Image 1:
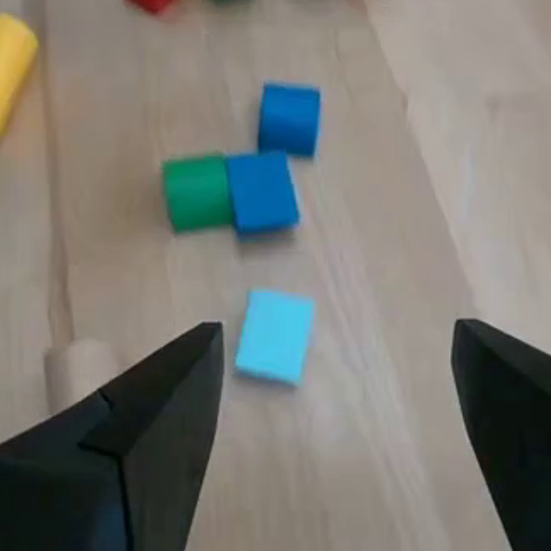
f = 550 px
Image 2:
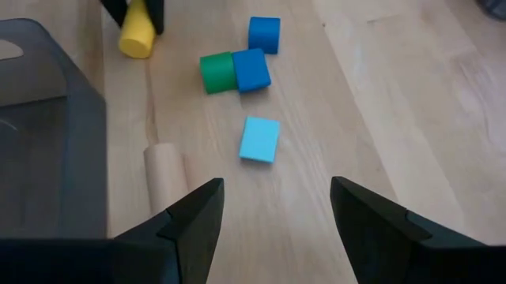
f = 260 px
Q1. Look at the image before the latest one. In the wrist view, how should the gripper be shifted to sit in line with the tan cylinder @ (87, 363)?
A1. 3.6 inches left, then 2.5 inches down

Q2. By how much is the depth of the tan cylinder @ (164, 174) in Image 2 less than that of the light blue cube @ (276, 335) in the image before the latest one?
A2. 1.5 inches

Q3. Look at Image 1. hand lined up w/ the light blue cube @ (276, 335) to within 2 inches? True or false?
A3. false

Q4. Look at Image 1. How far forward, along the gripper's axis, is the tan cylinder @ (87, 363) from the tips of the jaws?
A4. ~3.6 inches

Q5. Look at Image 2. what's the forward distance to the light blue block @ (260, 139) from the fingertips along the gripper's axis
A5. ~4.1 inches

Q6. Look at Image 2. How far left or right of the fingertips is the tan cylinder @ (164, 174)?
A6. 3.2 inches left

